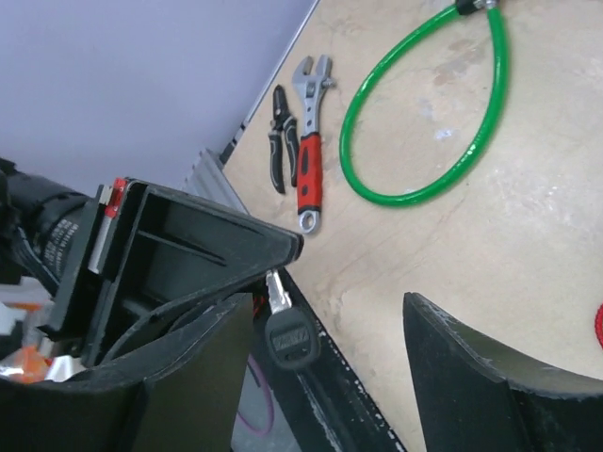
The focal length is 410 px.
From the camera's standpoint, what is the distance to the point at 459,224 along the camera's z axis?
37.6 cm

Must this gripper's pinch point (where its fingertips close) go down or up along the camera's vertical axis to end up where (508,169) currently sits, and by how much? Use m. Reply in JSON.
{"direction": "up", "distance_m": 0.079}

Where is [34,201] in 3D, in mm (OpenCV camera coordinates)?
(-154, -14, 247)

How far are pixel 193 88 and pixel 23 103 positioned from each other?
230 mm

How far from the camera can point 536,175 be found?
1.094 feet

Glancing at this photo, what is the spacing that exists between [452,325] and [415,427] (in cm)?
31.7

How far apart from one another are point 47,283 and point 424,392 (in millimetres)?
219

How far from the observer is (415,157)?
427mm

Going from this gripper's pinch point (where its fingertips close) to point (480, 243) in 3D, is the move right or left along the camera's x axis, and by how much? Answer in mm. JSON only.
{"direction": "right", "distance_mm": 152}

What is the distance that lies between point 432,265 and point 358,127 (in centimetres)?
19.9

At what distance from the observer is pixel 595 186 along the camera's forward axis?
0.981 ft

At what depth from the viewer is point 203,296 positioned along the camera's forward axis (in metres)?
0.204

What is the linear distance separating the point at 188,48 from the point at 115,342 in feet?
1.752

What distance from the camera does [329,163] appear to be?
0.521 meters

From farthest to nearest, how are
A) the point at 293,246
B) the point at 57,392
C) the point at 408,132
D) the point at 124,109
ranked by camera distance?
the point at 124,109, the point at 408,132, the point at 293,246, the point at 57,392

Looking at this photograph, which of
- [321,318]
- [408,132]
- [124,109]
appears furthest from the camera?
[124,109]

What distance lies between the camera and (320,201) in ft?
1.686

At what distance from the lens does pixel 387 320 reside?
413mm

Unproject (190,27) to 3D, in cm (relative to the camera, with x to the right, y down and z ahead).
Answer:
(-16.1, -29.1, 61.3)

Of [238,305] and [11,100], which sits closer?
[238,305]

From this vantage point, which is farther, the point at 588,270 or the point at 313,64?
the point at 313,64

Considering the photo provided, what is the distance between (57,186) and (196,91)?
1.497ft

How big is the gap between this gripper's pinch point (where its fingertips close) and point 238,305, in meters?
0.036

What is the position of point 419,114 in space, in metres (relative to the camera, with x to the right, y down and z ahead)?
(0.128, -0.120, 0.434)

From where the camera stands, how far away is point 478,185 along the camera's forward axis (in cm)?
37.0

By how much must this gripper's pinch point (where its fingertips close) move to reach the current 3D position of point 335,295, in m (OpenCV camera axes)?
(0.031, 0.052, 0.322)

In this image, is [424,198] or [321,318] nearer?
[424,198]
